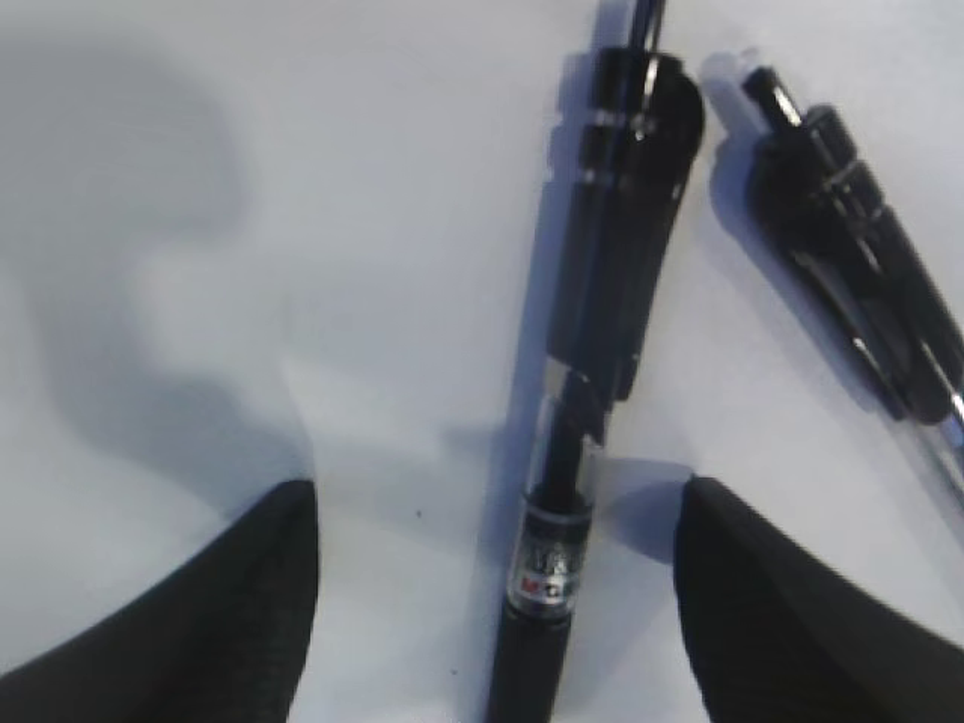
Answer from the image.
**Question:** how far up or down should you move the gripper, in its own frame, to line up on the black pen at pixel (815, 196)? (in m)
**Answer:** Nudge it 0.055 m up.

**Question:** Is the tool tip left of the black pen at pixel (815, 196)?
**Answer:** yep

